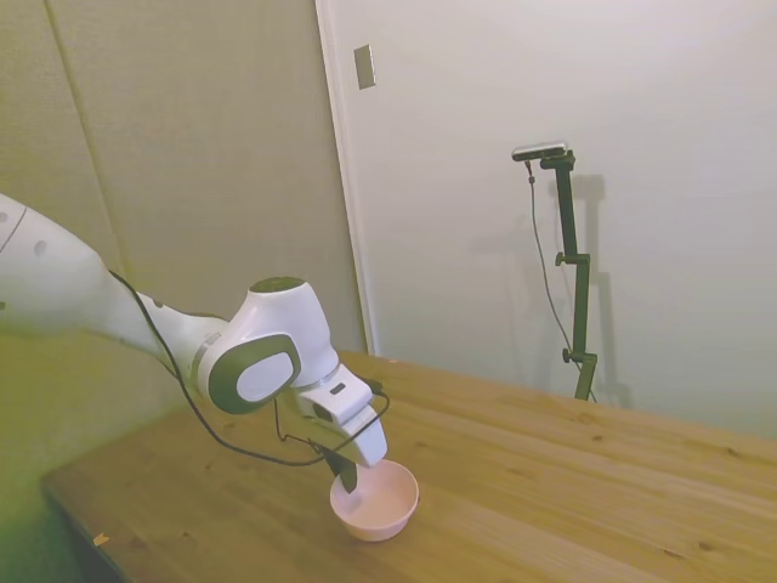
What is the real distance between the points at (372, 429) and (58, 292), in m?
0.372
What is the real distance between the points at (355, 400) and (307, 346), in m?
0.089
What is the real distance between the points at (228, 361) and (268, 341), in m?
0.049
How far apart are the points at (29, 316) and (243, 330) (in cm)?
20.1
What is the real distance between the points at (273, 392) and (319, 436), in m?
0.157
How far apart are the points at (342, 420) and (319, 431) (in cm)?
9.9
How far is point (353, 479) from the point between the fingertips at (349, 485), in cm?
1.7
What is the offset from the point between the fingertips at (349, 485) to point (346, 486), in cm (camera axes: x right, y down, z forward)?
-0.2, -0.6, -1.8
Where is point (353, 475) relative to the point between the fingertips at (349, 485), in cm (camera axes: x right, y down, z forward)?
0.8, -1.9, -1.2
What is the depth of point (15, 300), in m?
0.380
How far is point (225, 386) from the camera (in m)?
0.518
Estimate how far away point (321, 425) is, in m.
0.654
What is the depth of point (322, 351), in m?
0.606
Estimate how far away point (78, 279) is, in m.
0.412
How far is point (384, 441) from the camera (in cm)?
62.1
